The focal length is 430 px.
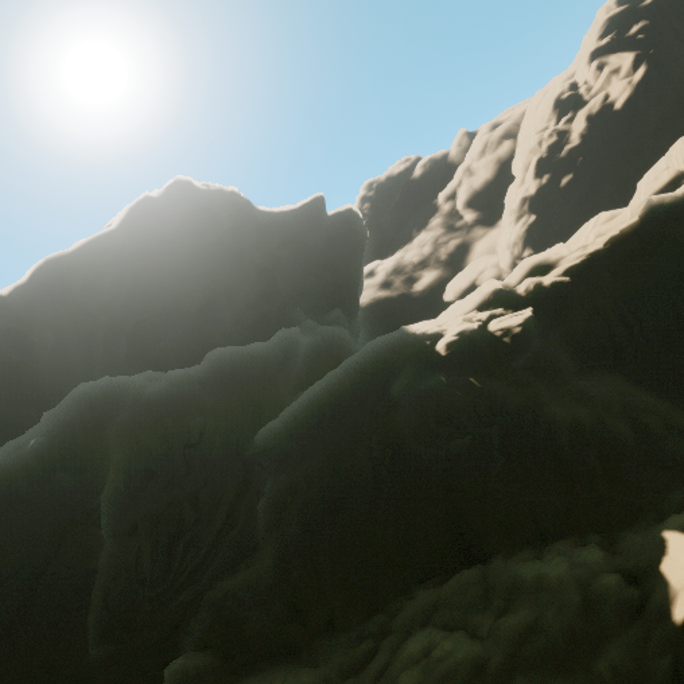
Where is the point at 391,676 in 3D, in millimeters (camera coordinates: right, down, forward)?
(1326, 9293, 12263)

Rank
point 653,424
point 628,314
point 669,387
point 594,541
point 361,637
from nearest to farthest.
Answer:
point 594,541 < point 361,637 < point 653,424 < point 669,387 < point 628,314

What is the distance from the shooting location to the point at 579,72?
63504mm

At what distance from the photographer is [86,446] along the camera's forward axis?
19036 millimetres

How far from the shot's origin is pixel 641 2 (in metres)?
58.7

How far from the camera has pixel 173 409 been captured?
20453 millimetres

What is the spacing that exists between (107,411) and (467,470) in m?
16.5

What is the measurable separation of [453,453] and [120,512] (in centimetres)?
1377

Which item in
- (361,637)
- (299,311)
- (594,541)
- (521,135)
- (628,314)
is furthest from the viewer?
(521,135)

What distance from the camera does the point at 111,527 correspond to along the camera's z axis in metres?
17.3

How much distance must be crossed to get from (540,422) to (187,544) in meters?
15.0

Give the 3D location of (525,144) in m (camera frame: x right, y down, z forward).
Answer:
(28.95, -31.37, 68.91)

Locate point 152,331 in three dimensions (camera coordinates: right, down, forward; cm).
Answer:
(-1583, -86, 3522)

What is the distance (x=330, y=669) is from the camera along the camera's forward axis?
1438 cm

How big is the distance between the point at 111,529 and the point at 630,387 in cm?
2219

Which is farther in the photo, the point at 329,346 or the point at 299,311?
the point at 299,311

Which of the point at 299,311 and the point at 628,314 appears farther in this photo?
the point at 299,311

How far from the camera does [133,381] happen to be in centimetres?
2193

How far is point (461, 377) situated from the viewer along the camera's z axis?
1773cm

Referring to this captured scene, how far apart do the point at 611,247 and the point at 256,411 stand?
19549mm

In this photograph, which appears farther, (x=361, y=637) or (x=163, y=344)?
(x=163, y=344)

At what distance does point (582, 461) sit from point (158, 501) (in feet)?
54.1

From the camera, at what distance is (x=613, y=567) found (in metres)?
12.0
